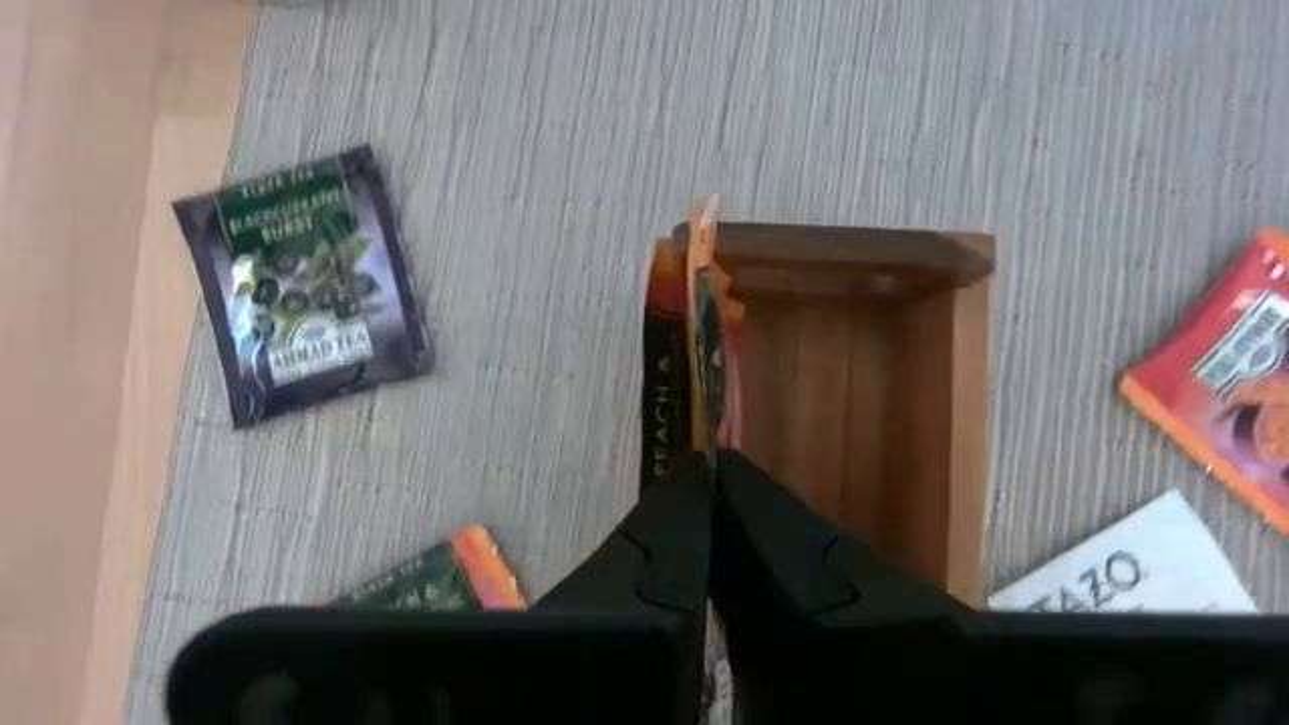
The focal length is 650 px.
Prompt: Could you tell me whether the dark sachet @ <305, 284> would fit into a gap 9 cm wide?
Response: yes

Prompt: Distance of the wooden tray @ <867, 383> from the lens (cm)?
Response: 19.4

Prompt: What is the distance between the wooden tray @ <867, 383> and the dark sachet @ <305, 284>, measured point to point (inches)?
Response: 6.9

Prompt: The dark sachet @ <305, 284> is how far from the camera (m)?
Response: 0.204

